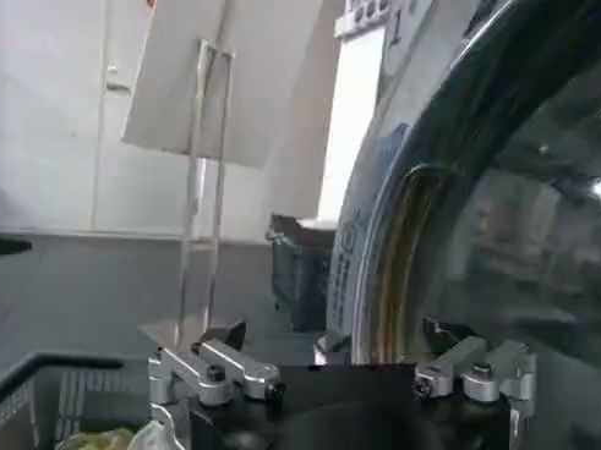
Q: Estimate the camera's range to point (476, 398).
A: 0.120 m
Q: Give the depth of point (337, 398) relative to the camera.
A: 0.122 m
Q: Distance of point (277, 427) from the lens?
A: 0.107 m
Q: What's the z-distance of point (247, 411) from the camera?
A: 0.114 m
